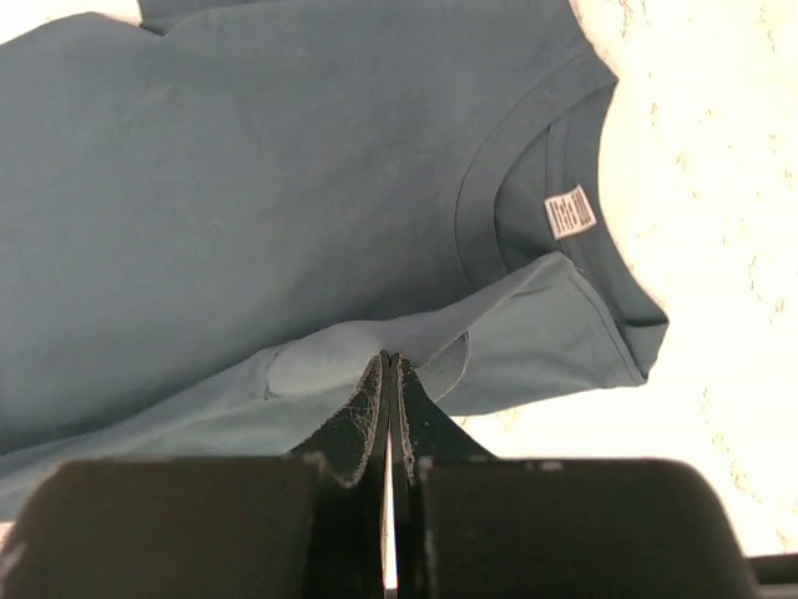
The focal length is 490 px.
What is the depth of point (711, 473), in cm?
32.6
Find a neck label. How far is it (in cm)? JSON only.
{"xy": [570, 210], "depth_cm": 31.1}
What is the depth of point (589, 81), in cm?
29.7
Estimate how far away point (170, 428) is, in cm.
35.8
